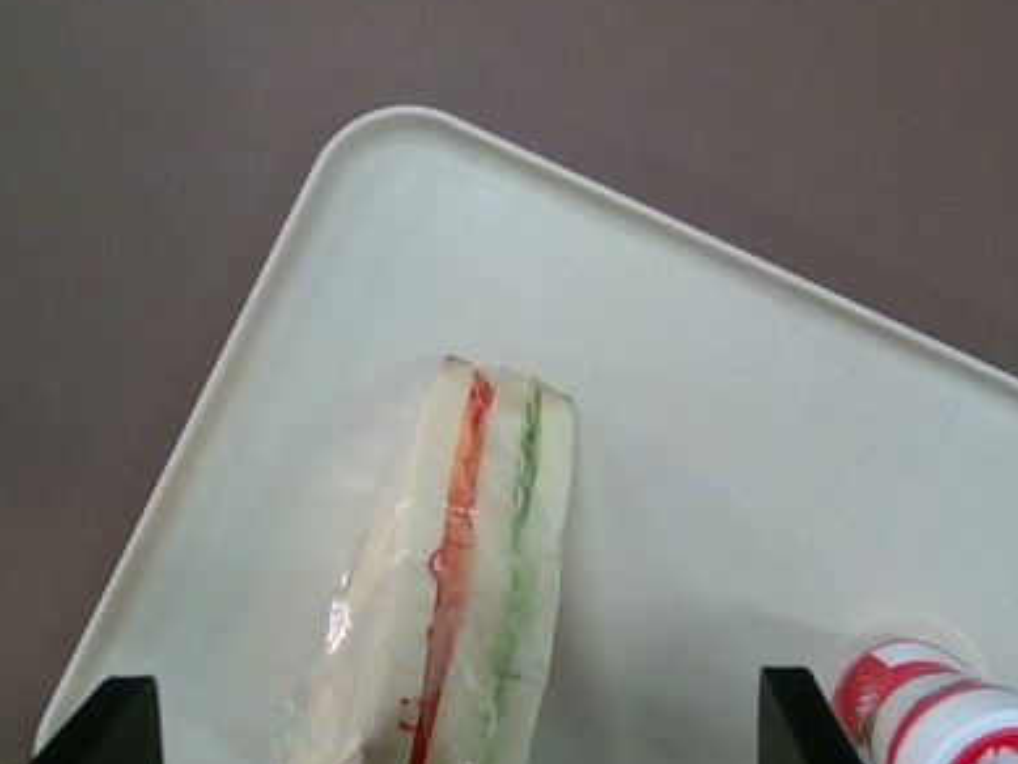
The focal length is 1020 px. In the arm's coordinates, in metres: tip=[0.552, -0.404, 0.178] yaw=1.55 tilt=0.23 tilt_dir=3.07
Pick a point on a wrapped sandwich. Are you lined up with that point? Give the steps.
Wrapped sandwich: pixel (446, 626)
Spot straight below the gripper: (475, 539)
Offset right in the image: about -0.007 m
Offset up in the image: about -0.019 m
Image right, in the arm's axes = (cos(yaw), sin(yaw)) = (cos(1.55), sin(1.55)) = (0.021, 1.000)
Image up, in the arm's axes = (-sin(yaw), cos(yaw)) = (-1.000, 0.021)
Move = offset right * image right + offset up * image up = -0.007 * (0.021, 1.000) + (-0.019) * (-1.000, 0.021) = (0.019, -0.007) m
Goal = tip + move = (0.552, -0.404) + (0.019, -0.007) = (0.571, -0.411) m
Distance to move = sqrt(0.019^2 + (-0.007)^2) = 0.02025 m
Lined up (within 0.02 m)? 0.02025 >= 0.02, so no
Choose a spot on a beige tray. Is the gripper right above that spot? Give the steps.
Beige tray: pixel (731, 430)
Spot straight below the gripper: (475, 539)
Offset right in the image: about 0.082 m
Offset up in the image: about 0.023 m
Image right, in the arm's axes = (cos(yaw), sin(yaw)) = (cos(1.55), sin(1.55)) = (0.021, 1.000)
Image up, in the arm's axes = (-sin(yaw), cos(yaw)) = (-1.000, 0.021)
Move = offset right * image right + offset up * image up = 0.082 * (0.021, 1.000) + 0.023 * (-1.000, 0.021) = (-0.021, 0.082) m
Goal = tip + move = (0.552, -0.404) + (-0.021, 0.082) = (0.531, -0.322) m
Distance to move = sqrt((-0.021)^2 + 0.082^2) = 0.085 m
Lined up (within 0.02 m)? 0.085 >= 0.02, so no
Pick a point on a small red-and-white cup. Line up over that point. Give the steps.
Small red-and-white cup: pixel (980, 749)
Spot straight below the gripper: (475, 539)
Offset right in the image: about 0.118 m
Offset up in the image: about -0.047 m
Image right, in the arm's axes = (cos(yaw), sin(yaw)) = (cos(1.55), sin(1.55)) = (0.021, 1.000)
Image up, in the arm's axes = (-sin(yaw), cos(yaw)) = (-1.000, 0.021)
Move = offset right * image right + offset up * image up = 0.118 * (0.021, 1.000) + (-0.047) * (-1.000, 0.021) = (0.049, 0.117) m
Goal = tip + move = (0.552, -0.404) + (0.049, 0.117) = (0.601, -0.287) m
Distance to move = sqrt(0.049^2 + 0.117^2) = 0.127 m
Lined up before moving (within 0.02 m)? 0.127 >= 0.02, so no
